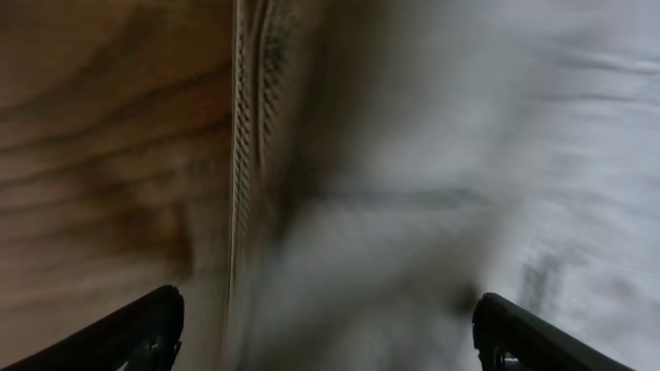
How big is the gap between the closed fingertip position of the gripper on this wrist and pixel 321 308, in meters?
0.02

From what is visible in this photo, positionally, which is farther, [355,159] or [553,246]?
[553,246]

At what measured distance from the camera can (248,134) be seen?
0.09m

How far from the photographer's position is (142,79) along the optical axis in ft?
0.27

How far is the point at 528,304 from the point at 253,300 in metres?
0.10

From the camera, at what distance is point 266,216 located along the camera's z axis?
0.10 metres

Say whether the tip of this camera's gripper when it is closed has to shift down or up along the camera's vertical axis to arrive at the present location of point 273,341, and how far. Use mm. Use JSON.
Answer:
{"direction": "down", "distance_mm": 20}

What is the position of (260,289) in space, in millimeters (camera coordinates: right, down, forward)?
(-23, 33, 108)

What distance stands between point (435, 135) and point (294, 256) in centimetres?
5.7

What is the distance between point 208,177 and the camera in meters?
0.09

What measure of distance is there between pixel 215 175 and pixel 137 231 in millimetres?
28

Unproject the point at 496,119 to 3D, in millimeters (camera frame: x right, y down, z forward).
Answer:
(50, -21, 101)

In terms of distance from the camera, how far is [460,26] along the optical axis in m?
0.09

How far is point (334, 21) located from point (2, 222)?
10.0 centimetres

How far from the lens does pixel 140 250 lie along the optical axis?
97 millimetres

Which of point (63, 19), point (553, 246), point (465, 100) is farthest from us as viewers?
point (553, 246)

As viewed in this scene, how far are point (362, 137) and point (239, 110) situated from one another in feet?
0.11

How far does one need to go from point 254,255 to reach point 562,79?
0.357 feet

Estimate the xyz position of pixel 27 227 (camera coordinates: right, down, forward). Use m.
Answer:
(-0.081, 0.011, 0.088)

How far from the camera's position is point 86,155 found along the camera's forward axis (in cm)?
8.4

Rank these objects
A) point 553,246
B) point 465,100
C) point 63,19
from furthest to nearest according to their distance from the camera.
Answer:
point 553,246, point 465,100, point 63,19

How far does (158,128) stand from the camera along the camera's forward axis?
8.6cm

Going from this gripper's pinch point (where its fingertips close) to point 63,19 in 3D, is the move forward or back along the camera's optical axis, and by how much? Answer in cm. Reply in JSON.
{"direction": "back", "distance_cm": 2.2}

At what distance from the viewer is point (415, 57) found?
0.299 ft

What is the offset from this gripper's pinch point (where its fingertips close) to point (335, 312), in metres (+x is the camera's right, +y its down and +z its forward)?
(0.002, 0.009, 0.019)

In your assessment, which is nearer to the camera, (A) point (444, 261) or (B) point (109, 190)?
(B) point (109, 190)
